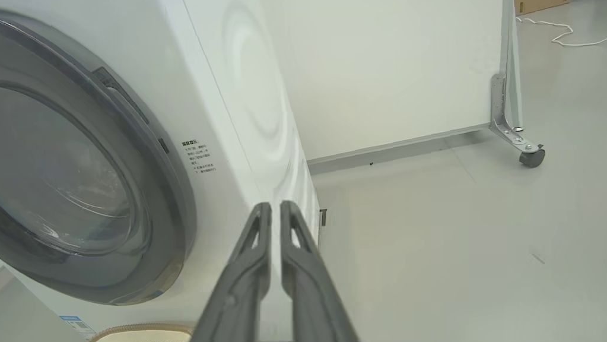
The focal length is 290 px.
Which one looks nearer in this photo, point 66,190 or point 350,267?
point 66,190

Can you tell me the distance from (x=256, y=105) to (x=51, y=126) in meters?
0.310

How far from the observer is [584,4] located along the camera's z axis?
243.1cm

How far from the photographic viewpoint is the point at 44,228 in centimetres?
50.1

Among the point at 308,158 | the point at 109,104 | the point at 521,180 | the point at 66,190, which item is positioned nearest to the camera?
the point at 109,104

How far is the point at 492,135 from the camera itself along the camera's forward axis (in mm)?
1126

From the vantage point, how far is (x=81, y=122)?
33.0cm

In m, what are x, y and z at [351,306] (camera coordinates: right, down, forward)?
(0.108, 0.305, 0.646)

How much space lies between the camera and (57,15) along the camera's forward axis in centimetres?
29.8

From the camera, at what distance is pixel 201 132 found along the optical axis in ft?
1.162

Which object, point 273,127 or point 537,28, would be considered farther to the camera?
point 537,28

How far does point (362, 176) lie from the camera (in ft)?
3.644

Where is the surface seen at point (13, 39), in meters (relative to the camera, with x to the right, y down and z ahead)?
(-0.290, -0.134, 0.270)

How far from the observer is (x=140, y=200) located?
38.0 cm

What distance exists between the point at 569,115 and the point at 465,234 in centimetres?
73.9

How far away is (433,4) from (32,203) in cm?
109.6

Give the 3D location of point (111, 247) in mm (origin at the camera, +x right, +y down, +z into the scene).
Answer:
(-336, 133, 473)

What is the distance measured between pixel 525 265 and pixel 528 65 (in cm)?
141.2

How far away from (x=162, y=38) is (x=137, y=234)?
11.50 inches

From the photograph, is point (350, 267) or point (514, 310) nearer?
point (514, 310)

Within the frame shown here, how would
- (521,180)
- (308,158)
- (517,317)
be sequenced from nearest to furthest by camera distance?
(517,317), (521,180), (308,158)

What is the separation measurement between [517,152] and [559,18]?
2.029m

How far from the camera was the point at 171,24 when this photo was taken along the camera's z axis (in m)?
0.299
